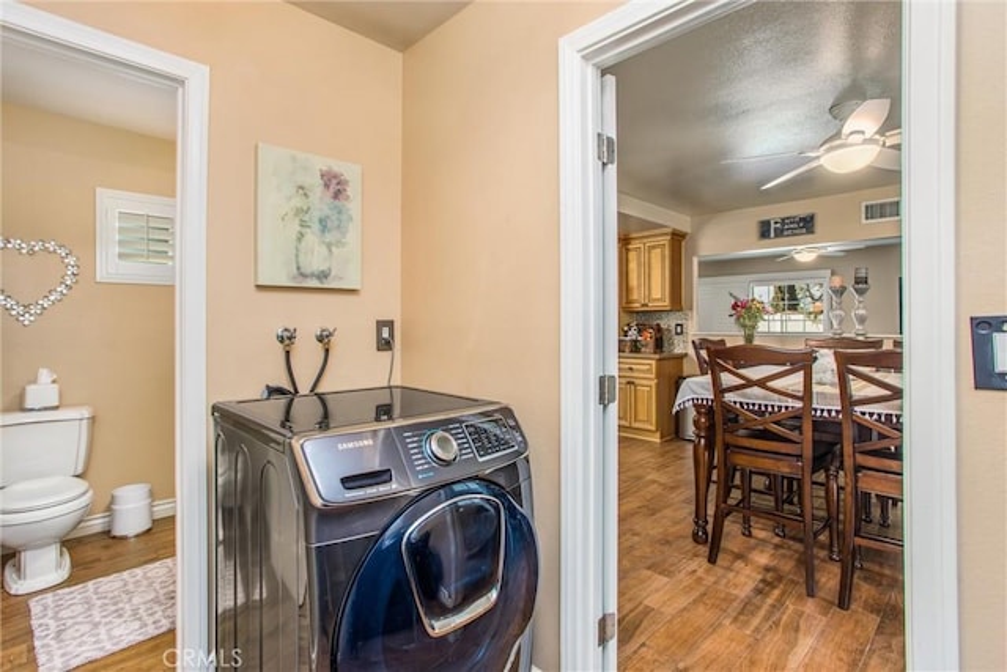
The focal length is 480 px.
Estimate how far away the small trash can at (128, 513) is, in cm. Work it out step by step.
Opposite edges: (130, 484), (130, 537)
Physical size ≈ 31.0 cm
Size in the image = 537 − 484 = 53 px
Distance = focal length × physical size / size in the image = 480 × 31.0 / 53 = 280.8 cm
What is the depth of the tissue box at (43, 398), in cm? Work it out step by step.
Opposite edges: (23, 396), (60, 396)
Physical size ≈ 19.7 cm
Size in the image = 60 − 23 = 37 px
Distance = focal length × physical size / size in the image = 480 × 19.7 / 37 = 255.6 cm
